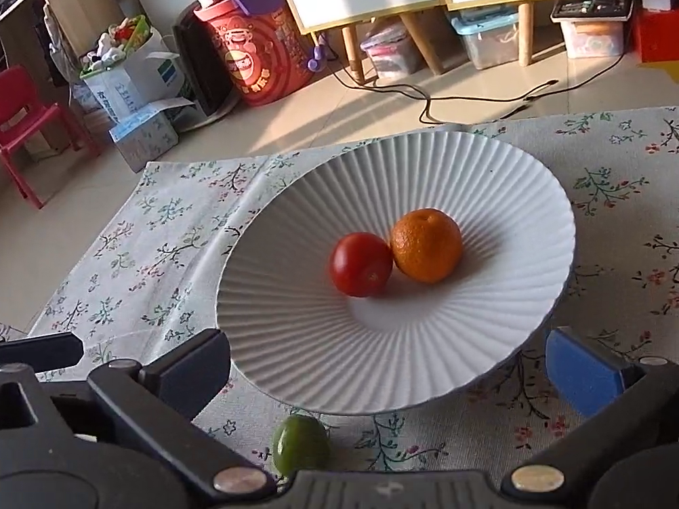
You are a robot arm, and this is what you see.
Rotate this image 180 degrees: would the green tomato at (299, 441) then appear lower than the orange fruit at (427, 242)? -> no
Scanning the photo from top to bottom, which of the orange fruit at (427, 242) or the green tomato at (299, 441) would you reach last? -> the green tomato
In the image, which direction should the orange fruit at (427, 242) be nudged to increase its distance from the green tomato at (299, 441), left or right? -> right
